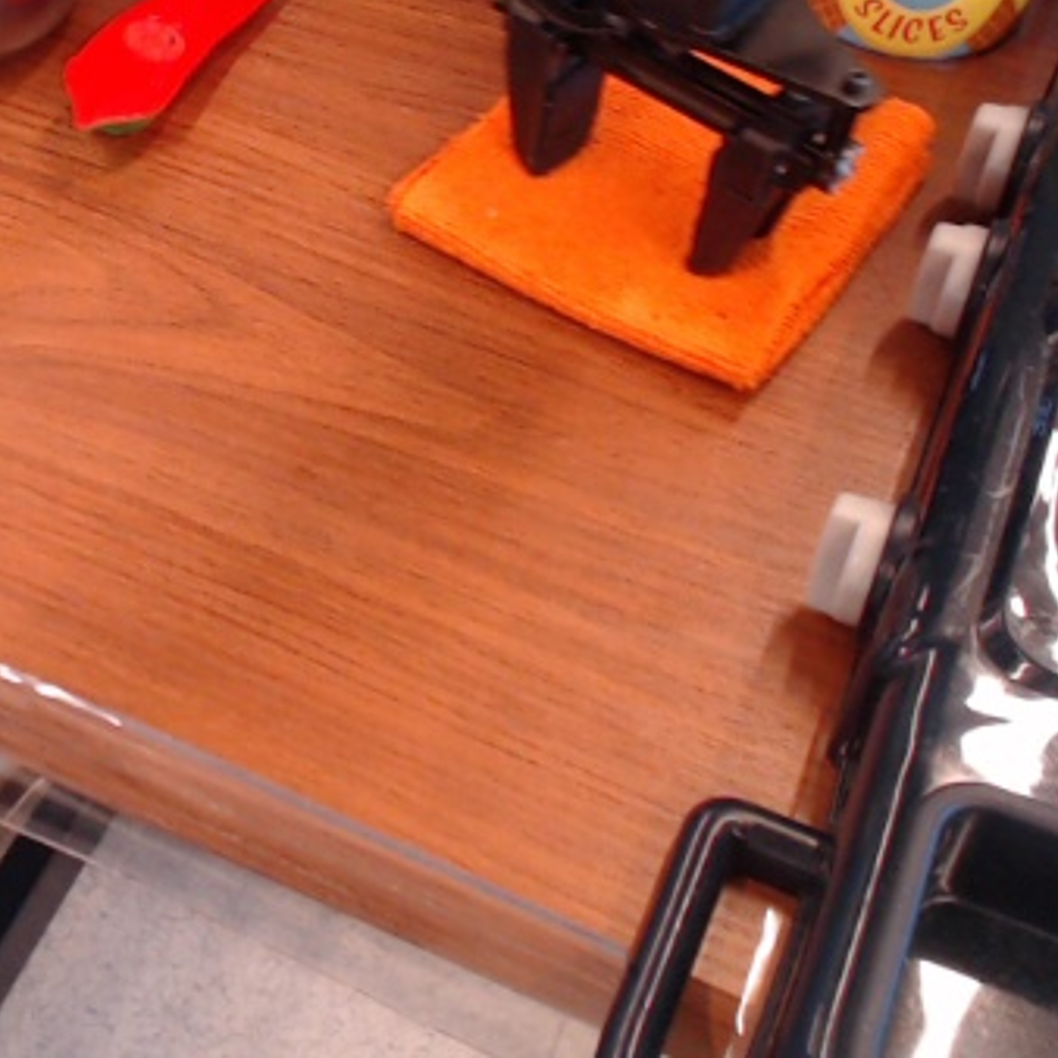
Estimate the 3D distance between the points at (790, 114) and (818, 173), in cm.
1.6
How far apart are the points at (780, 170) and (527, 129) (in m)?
0.08
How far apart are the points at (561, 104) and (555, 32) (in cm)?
3.3
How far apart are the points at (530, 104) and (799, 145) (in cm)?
7.5
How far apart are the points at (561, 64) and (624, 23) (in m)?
0.02
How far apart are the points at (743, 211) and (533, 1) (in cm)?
7.3
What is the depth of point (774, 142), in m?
0.44
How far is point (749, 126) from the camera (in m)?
0.45
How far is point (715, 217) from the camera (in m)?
0.47
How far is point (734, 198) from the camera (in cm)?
45.9
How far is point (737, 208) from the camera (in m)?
0.46
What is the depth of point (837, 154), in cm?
44.5
